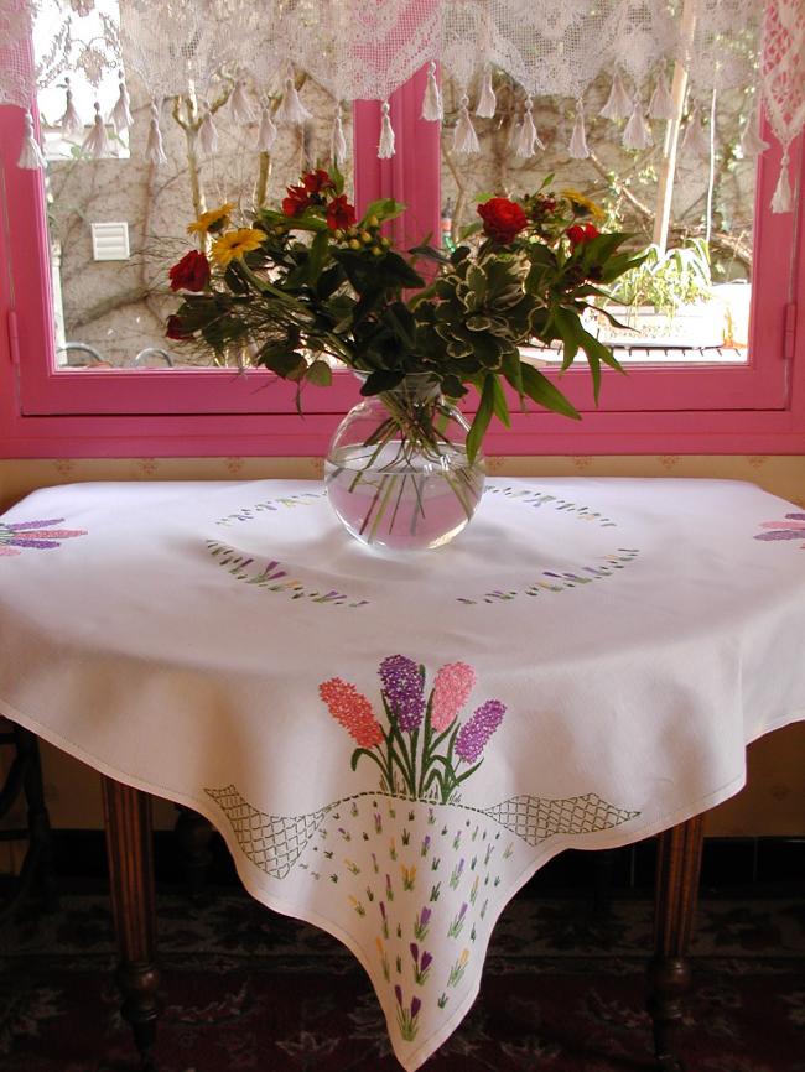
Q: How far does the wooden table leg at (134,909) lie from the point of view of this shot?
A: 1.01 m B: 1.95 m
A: B: 1.95 m
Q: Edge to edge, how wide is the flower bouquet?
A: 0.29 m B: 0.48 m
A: B: 0.48 m
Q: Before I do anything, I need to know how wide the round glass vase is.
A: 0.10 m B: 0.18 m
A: B: 0.18 m
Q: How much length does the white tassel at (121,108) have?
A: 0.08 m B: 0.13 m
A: A: 0.08 m
